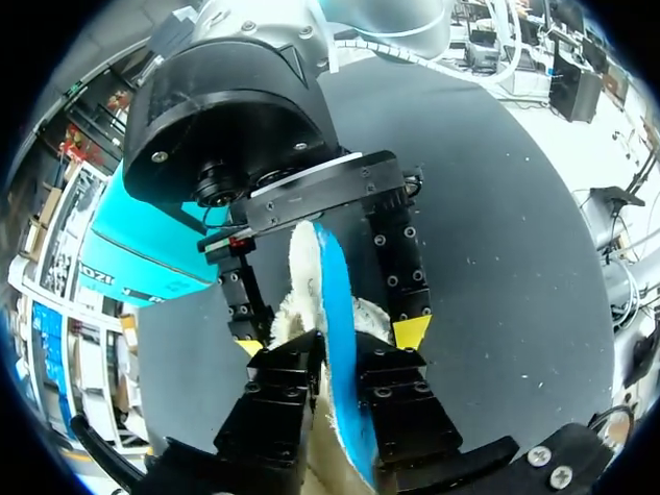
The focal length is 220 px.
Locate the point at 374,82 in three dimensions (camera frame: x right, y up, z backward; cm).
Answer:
(6.5, 25.4, -26.3)

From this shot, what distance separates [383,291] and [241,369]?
0.479 feet

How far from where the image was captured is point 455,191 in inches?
6.01

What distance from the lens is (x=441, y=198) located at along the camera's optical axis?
6.12 inches

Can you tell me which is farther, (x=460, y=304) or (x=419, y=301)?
(x=460, y=304)

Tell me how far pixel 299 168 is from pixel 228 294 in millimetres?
88

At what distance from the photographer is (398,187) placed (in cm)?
8.5

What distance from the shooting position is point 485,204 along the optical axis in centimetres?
13.8

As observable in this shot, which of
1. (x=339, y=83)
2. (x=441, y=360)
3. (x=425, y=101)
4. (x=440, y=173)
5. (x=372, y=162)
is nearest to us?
(x=372, y=162)

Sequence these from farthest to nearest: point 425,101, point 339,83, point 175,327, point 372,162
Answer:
1. point 339,83
2. point 175,327
3. point 425,101
4. point 372,162

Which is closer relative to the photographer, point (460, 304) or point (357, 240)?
point (460, 304)

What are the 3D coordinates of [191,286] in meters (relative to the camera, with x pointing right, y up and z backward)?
(-0.158, -0.042, -0.212)

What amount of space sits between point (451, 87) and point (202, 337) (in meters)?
0.440

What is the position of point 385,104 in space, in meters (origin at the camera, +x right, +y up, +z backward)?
(0.067, 0.182, -0.229)

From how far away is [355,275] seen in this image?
0.530 ft

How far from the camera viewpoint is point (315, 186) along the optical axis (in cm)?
9.2

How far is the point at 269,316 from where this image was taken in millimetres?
136

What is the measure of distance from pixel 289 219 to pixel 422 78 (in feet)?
1.020

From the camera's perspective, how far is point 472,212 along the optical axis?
140mm

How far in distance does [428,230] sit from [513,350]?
0.355 ft

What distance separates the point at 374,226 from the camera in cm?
9.7

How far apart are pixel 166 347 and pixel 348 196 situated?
0.329 metres
